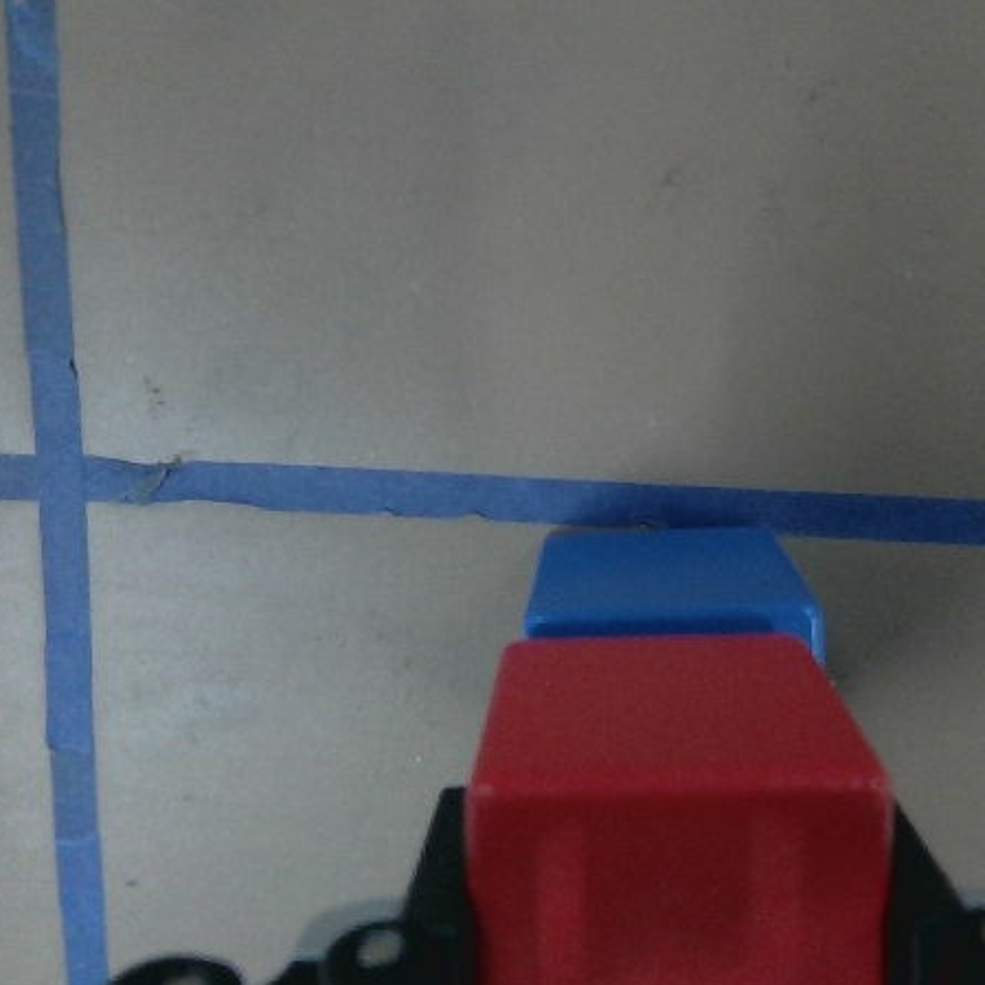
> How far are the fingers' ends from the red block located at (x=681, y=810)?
about 4.6 cm
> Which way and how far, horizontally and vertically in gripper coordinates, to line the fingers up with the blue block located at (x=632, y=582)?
0.4 cm left, 3.7 cm up
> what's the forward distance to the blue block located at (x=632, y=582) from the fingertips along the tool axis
about 2.5 cm
